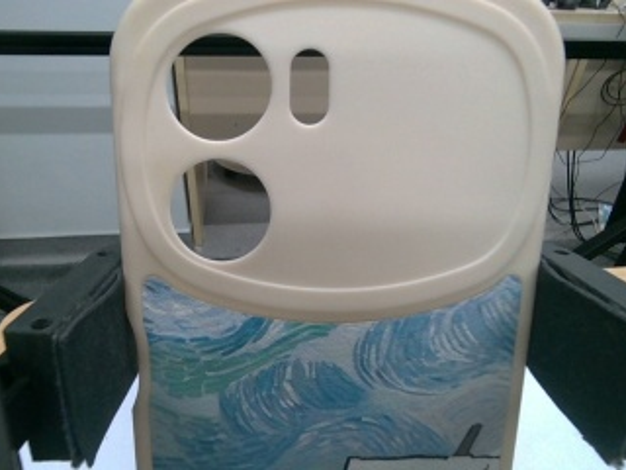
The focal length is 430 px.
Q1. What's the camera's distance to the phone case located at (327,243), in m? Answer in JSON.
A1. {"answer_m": 0.075}

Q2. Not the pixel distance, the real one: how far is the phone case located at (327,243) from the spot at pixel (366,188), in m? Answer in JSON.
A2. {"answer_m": 0.012}

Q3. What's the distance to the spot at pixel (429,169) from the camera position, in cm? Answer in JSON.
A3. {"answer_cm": 7.3}

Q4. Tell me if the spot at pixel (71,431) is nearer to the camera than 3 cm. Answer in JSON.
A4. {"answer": false}

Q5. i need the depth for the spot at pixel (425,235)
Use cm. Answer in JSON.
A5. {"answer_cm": 7.6}

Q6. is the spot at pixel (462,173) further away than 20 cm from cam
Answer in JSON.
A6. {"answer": false}

